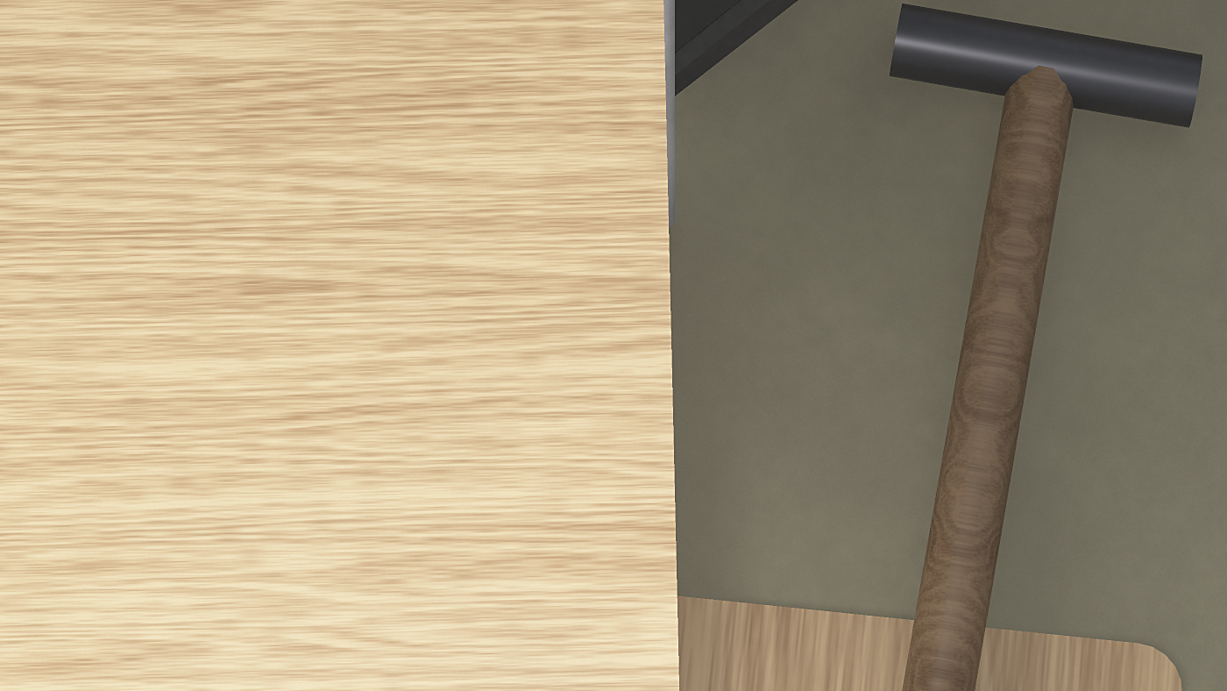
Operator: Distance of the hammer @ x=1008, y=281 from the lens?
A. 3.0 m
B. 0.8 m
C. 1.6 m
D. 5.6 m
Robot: C
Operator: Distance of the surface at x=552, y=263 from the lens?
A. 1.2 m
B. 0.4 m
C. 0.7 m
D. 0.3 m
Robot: A
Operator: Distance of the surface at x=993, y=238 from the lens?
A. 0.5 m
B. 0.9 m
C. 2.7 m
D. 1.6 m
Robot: D
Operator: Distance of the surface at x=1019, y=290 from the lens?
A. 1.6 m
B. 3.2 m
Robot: A
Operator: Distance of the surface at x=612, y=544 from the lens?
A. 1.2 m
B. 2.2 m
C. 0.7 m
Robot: A
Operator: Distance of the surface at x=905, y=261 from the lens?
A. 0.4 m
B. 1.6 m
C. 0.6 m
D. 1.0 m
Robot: B
